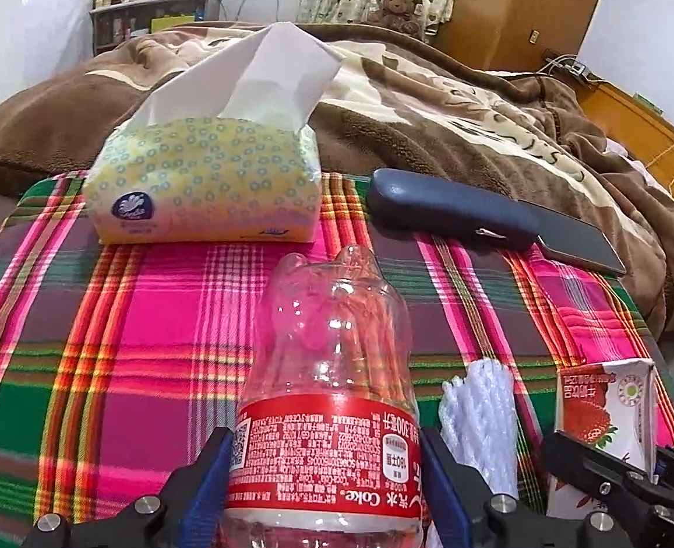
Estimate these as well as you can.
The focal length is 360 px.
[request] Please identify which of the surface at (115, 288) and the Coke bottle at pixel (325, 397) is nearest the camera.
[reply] The Coke bottle at pixel (325, 397).
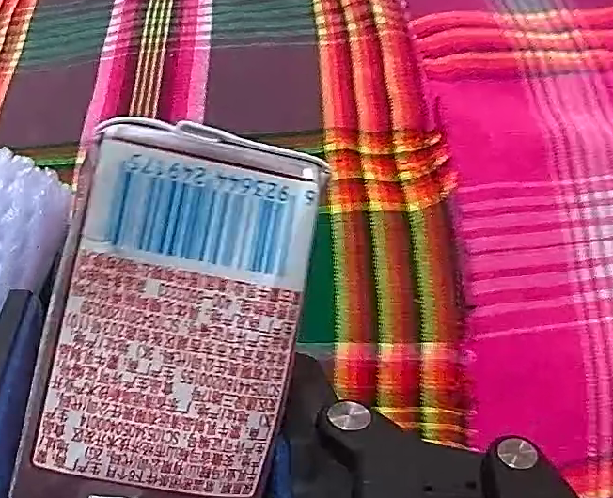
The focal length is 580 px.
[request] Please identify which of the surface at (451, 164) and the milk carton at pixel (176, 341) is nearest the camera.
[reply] The milk carton at pixel (176, 341).
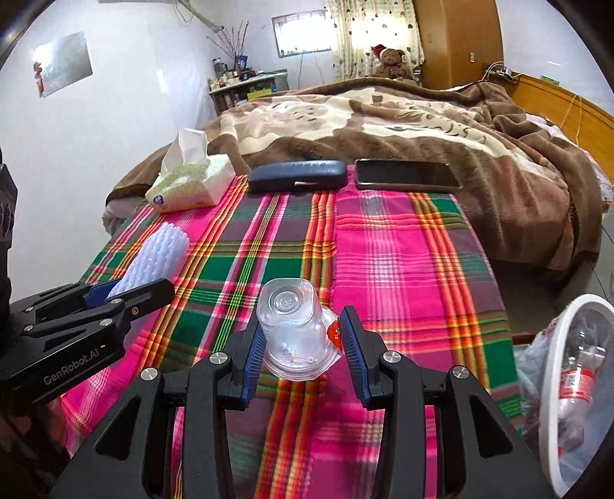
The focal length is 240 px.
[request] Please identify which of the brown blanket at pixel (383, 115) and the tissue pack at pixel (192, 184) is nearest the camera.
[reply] The tissue pack.
